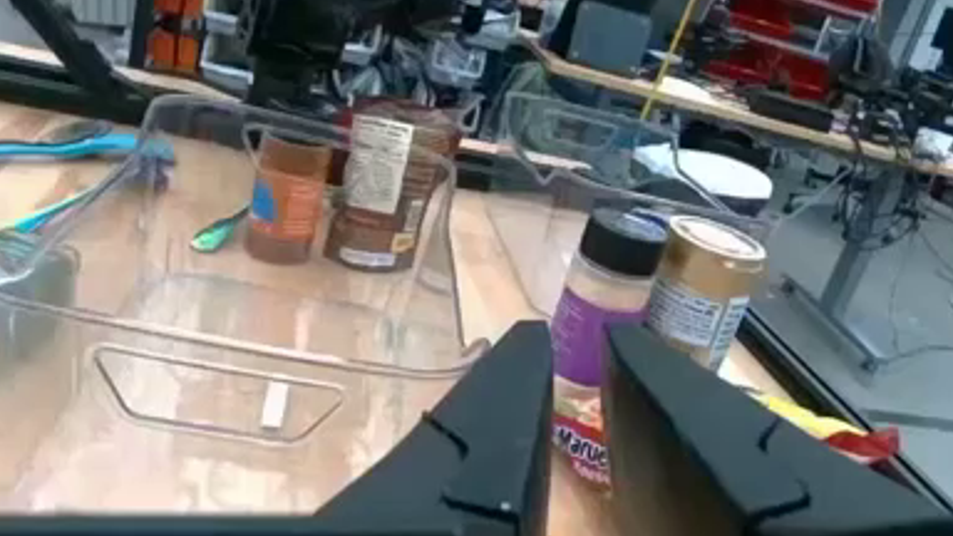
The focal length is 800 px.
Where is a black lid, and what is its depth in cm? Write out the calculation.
Location: (626, 236)
Opposite edges: (583, 232), (660, 251)
Apparent size = √((660 − 583)² + (251 − 232)²) = 79 px
Physical size ≈ 4.2 cm
Distance = focal length × physical size ÷ apparent size = 800 × 4.2 ÷ 79 = 42.5 cm
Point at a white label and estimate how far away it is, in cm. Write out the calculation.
Location: (383, 135)
Opposite edges: (368, 208), (384, 121)
Apparent size = √((384 − 368)² + (208 − 121)²) = 88 px
Physical size ≈ 6.0 cm
Distance = focal length × physical size ÷ apparent size = 800 × 6.0 ÷ 88 = 54.5 cm
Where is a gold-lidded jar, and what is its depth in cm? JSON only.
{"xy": [715, 259], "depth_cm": 43.6}
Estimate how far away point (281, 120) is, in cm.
50.0
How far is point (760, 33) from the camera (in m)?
4.88
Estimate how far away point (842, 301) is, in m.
3.13
